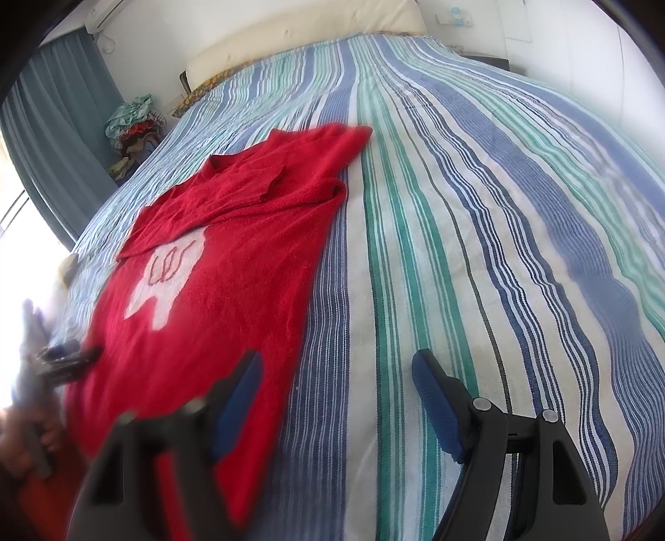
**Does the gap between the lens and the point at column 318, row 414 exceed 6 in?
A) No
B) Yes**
A)

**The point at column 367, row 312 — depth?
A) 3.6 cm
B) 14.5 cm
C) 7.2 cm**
B)

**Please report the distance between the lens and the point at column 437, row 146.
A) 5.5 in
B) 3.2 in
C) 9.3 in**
C)

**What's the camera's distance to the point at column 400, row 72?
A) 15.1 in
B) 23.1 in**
B)

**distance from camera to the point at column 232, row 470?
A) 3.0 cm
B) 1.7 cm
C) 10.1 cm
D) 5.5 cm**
C)

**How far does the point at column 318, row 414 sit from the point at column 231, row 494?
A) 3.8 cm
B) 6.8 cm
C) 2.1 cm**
B)

